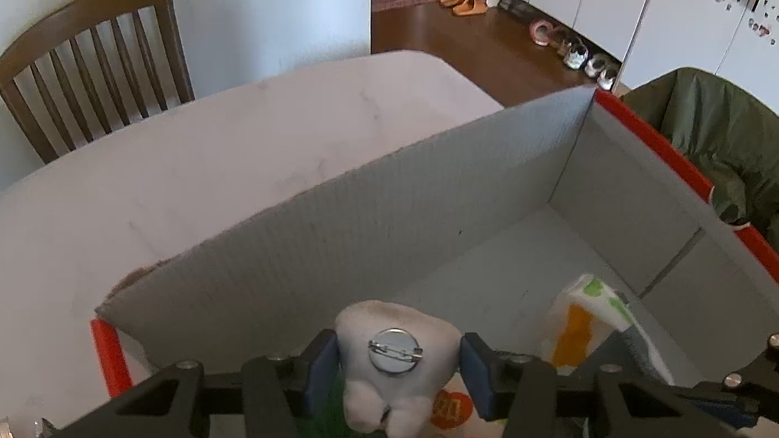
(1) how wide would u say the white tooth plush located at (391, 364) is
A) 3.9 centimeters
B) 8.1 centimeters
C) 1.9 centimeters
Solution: A
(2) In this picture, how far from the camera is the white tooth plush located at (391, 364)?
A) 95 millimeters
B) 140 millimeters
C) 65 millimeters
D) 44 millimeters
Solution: B
